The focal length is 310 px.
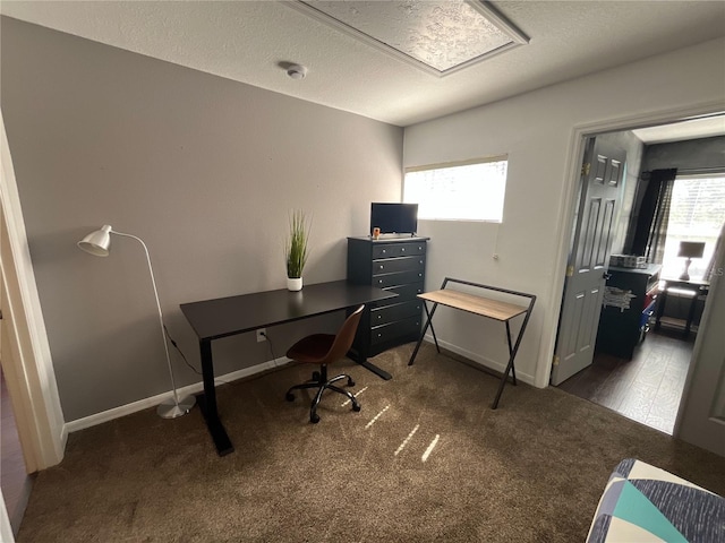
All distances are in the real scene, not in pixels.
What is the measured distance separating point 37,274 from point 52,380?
2.17ft

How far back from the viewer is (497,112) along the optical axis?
2.70m

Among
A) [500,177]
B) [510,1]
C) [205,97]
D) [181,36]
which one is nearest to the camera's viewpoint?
[510,1]

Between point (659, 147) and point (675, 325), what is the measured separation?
233cm

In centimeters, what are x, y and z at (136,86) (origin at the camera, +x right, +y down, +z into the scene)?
(-147, -120, 200)

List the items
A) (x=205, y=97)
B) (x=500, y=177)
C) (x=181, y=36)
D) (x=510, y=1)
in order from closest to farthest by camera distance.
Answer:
(x=510, y=1), (x=181, y=36), (x=205, y=97), (x=500, y=177)

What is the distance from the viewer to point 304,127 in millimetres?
2768

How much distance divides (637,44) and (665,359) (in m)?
3.11

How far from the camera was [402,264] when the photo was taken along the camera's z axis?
323cm

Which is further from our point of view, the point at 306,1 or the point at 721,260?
the point at 721,260

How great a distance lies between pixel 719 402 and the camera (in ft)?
6.31

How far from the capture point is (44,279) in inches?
73.4

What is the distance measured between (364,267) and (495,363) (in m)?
1.57

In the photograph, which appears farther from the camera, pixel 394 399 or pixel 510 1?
pixel 394 399

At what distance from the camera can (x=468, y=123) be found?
9.64ft

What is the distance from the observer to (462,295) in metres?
2.94

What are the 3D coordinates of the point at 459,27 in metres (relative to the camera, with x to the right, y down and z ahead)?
(0.52, -1.31, 1.65)

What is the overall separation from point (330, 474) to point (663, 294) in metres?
4.83

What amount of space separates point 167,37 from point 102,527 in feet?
8.50

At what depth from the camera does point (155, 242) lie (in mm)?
2178

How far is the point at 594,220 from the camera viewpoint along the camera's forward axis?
2.62 meters

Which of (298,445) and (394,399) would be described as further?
(394,399)

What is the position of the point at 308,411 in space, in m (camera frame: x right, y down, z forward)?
(-0.40, 1.04, 2.29)
